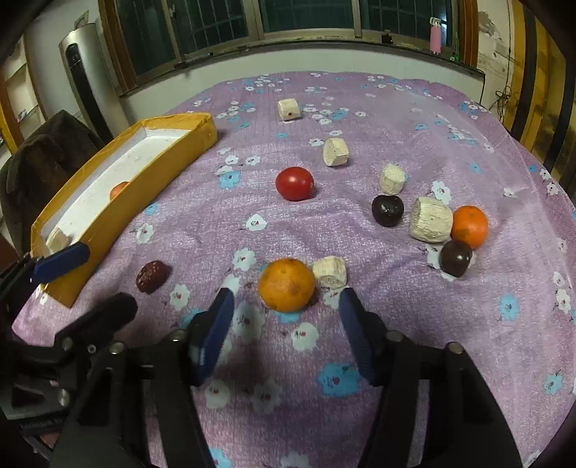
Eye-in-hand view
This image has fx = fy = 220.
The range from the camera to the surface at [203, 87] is 1.185 m.
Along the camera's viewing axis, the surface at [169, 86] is 1.195 m out.
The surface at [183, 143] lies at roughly 0.227 m from the camera.
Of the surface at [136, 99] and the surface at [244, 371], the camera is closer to the surface at [244, 371].
